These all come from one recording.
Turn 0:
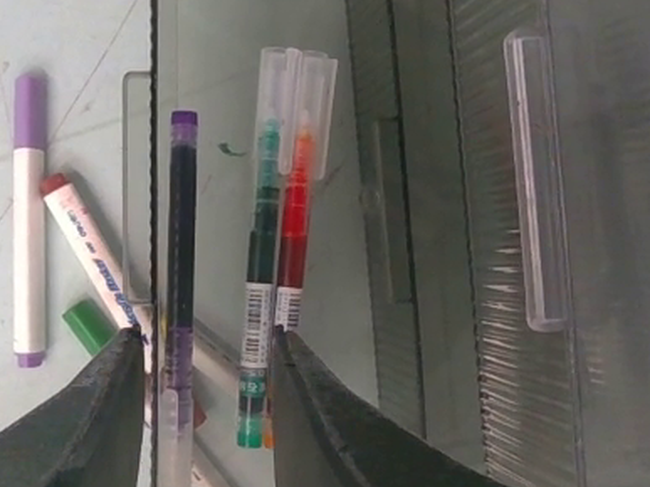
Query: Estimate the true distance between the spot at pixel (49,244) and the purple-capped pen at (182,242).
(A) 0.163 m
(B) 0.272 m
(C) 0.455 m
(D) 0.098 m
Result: D
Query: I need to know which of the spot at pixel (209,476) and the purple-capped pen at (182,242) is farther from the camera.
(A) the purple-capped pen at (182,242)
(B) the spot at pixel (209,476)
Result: B
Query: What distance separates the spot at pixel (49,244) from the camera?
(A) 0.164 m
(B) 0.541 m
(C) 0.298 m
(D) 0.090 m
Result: C
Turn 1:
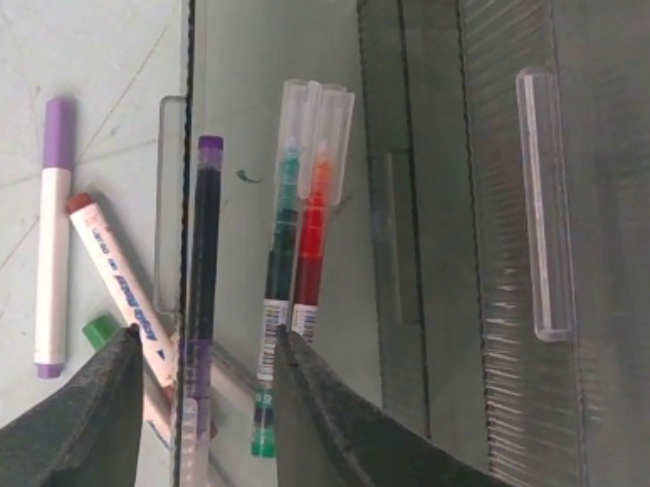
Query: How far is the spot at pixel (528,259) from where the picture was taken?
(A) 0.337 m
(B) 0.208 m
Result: B
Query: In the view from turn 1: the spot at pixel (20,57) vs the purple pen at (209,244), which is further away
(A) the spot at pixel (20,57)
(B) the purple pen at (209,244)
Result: A
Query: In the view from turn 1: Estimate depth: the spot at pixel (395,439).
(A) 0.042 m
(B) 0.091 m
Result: B
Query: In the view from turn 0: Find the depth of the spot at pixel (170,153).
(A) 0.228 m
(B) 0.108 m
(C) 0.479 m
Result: A
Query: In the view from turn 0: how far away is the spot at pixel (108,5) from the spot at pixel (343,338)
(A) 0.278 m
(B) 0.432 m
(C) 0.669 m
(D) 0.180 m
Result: D
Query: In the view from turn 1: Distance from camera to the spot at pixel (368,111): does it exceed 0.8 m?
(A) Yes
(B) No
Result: B
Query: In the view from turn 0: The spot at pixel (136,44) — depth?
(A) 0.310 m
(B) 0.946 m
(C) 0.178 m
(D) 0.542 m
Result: A
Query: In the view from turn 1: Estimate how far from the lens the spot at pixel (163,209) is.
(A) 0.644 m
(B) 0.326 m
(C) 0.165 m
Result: B
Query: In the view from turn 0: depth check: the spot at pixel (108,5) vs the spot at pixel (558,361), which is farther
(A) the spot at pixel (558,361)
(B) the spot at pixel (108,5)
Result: B
